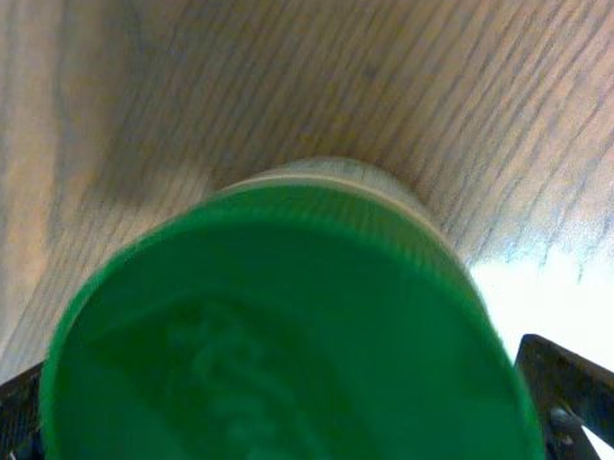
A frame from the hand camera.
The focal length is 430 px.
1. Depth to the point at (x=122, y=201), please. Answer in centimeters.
Around 14.1 cm
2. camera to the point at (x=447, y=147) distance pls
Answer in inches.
Around 4.8 in
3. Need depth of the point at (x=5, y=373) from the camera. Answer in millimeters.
Around 164 mm
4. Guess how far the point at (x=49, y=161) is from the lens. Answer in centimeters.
Around 14.2 cm
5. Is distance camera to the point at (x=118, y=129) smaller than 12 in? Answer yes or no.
Yes
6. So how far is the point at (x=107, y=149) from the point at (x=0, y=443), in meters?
Around 0.097 m
